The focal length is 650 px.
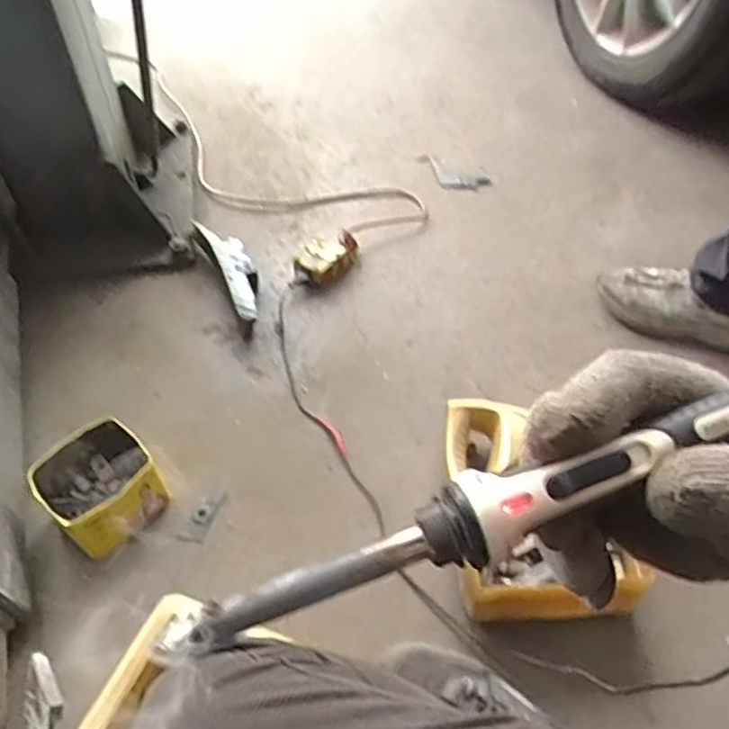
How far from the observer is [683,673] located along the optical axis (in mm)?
728

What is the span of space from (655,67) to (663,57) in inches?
1.09

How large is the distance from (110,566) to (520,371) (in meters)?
0.661

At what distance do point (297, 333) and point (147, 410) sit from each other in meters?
0.275

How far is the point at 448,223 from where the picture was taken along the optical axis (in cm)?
132.4

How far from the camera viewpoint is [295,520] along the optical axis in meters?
0.880

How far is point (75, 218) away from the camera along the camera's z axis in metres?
1.180

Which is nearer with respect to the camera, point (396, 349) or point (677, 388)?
point (677, 388)

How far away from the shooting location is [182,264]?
121.4cm

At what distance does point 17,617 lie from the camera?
29.87 inches

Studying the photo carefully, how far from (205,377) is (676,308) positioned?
0.782 metres

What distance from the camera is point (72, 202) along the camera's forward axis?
1168 millimetres

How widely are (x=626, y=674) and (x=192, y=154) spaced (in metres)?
1.272

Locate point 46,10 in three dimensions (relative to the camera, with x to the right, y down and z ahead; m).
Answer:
(-0.479, -0.533, 0.985)

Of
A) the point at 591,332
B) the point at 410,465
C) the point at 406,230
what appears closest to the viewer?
the point at 410,465

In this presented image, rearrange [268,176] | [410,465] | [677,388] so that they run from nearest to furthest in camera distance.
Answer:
[677,388] → [410,465] → [268,176]

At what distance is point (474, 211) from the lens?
1369mm

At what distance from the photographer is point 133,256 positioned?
1222mm

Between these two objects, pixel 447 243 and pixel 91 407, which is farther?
pixel 447 243

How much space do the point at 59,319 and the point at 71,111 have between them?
354 millimetres

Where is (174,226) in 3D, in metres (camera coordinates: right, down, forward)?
(-0.365, -0.265, 1.257)

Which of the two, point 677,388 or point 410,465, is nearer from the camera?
point 677,388

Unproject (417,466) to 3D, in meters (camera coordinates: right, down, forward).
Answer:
(0.076, 0.148, 0.946)
